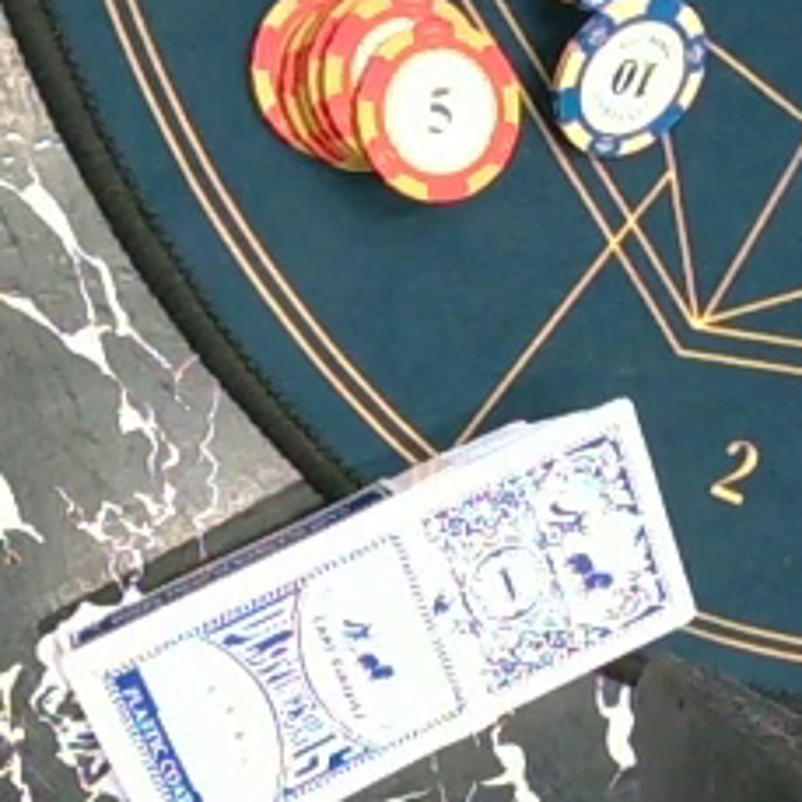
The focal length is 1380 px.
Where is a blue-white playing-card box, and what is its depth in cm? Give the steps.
Position in the image: (379, 632)
Edges: (108, 765), (656, 491)
Size in pixels = sqrt((656 - 108)**2 + (765 - 491)**2) = 613 px
Physical size ~ 14.9 cm
Depth = focal length * physical size / size in pixels = 1380 * 14.9 / 613 = 33.5 cm
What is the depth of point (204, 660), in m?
0.322
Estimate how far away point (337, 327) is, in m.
0.333
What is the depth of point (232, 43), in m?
0.314
